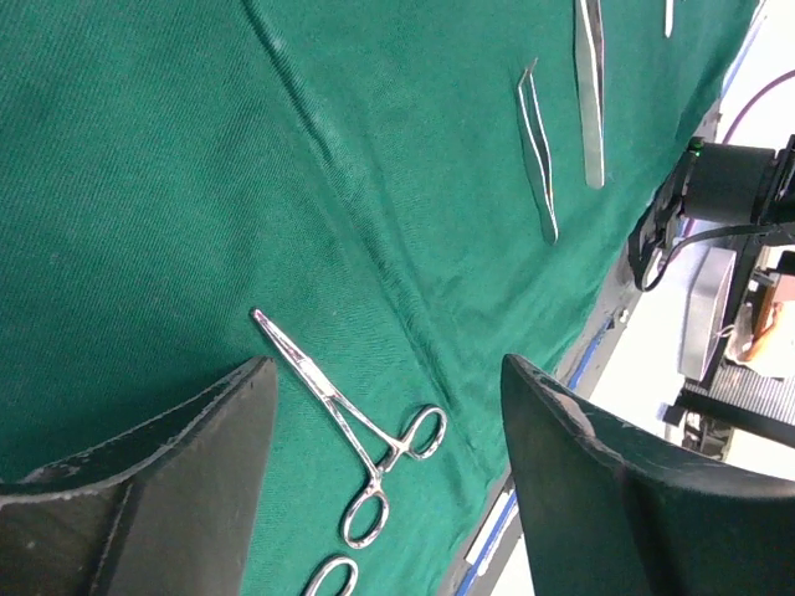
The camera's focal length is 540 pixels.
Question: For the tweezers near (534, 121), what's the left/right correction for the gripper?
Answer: Just about 6.4 cm to the right.

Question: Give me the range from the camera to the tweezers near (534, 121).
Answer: The depth is 23.0 cm.

